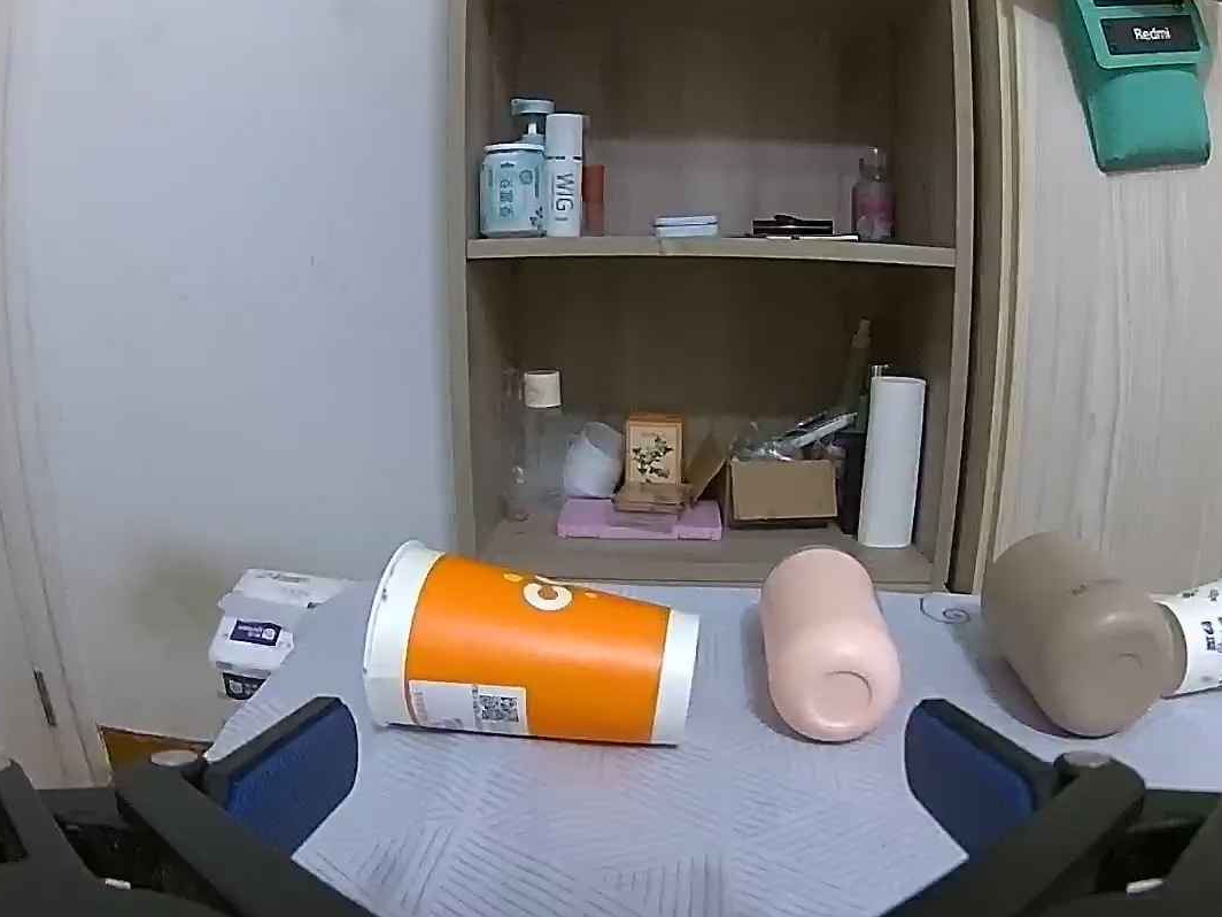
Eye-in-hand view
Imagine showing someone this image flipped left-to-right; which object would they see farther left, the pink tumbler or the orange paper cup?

the pink tumbler

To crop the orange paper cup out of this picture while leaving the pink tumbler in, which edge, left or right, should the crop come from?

left

